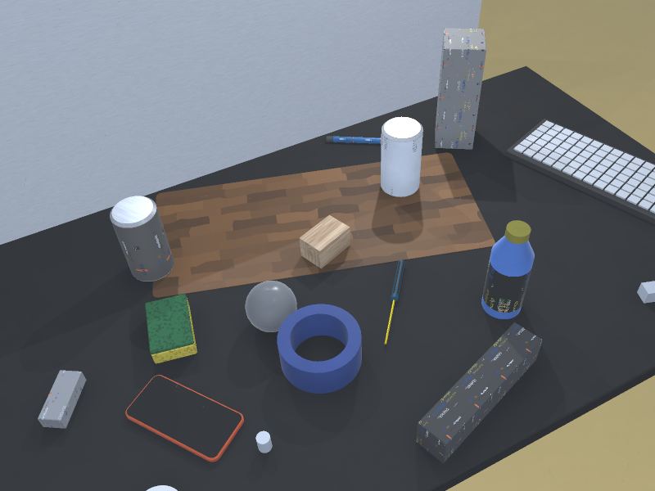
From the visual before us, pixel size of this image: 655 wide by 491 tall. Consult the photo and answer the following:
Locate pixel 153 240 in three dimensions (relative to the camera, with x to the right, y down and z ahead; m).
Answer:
(-0.250, -0.008, 0.922)

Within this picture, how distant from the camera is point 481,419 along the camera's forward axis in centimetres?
78.2

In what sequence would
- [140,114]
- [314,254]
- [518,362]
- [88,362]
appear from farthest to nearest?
[140,114] > [314,254] > [88,362] > [518,362]

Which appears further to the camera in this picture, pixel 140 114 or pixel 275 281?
pixel 140 114

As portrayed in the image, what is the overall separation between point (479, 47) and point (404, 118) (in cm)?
16.7

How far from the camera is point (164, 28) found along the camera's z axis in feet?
3.741

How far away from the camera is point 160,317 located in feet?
2.921

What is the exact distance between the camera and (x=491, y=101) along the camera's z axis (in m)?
1.271

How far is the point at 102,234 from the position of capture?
105.6 centimetres

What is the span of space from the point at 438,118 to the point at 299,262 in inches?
14.67

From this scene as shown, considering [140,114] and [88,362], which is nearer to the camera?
[88,362]

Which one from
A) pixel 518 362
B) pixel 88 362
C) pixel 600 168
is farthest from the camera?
pixel 600 168

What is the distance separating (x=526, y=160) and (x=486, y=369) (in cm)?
47.4

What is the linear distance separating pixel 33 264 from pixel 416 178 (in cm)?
63.0

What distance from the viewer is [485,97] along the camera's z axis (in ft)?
4.207

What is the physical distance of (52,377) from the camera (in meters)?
0.864

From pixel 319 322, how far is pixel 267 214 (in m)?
0.268

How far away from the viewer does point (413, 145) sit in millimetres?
1006

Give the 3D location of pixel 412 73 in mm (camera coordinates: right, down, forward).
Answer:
(195, -396, 1473)

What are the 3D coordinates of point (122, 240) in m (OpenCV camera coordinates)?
(-0.293, -0.006, 0.916)

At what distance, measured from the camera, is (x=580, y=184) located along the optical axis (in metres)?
1.067

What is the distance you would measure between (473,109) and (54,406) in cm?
79.8
